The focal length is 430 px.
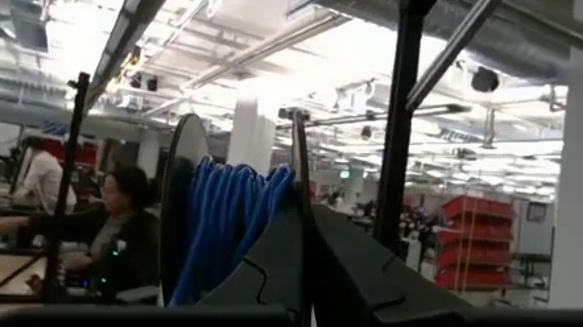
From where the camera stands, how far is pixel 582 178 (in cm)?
327.5

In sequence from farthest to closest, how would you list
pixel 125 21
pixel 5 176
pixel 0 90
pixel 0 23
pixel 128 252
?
pixel 0 90 > pixel 0 23 > pixel 5 176 > pixel 125 21 > pixel 128 252

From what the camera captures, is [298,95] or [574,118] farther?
[298,95]

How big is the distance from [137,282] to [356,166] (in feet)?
13.856

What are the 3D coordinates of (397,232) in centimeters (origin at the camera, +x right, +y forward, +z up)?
(17.7, 73.1, -11.6)

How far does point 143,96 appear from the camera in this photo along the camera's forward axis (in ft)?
18.625

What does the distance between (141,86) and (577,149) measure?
15.955ft

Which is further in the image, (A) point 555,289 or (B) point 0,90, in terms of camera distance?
(B) point 0,90

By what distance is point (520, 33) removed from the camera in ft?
11.119

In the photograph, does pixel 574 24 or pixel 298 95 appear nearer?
pixel 574 24

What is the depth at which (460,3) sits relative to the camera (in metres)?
2.953

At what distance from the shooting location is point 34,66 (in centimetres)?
510.2

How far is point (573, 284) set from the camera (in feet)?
10.745

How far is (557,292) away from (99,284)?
3269mm

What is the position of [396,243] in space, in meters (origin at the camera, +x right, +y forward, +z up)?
(0.175, 0.732, -0.133)

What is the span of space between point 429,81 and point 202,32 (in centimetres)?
449.7

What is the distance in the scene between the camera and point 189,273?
108 millimetres

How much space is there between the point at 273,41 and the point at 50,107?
3106 millimetres

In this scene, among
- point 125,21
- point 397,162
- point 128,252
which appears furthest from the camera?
point 125,21

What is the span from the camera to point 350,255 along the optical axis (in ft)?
0.251

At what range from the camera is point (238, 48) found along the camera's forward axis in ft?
16.516

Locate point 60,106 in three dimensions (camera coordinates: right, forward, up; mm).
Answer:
(-3027, 5369, 748)

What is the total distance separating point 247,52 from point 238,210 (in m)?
4.973
